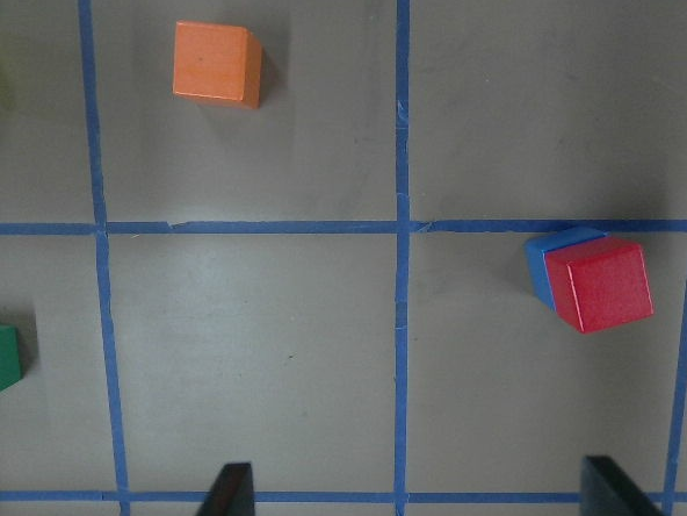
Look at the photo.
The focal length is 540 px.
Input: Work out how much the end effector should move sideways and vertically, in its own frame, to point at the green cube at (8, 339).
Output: Move 313 millimetres to the left and 25 millimetres down.
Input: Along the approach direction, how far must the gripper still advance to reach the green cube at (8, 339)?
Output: 279 millimetres from the fingertips.
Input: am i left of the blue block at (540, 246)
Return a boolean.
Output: true
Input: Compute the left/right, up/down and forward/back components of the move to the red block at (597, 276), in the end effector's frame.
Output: In the end effector's own frame, reaching the red block at (597, 276) takes a move of 129 millimetres to the right, 38 millimetres up and 188 millimetres forward.
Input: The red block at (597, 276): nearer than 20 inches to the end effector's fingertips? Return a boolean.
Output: true
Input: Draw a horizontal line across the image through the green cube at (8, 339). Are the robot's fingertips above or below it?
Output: The robot's fingertips appear below the green cube at (8, 339) in the image.
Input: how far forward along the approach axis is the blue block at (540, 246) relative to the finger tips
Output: Something like 250 millimetres.
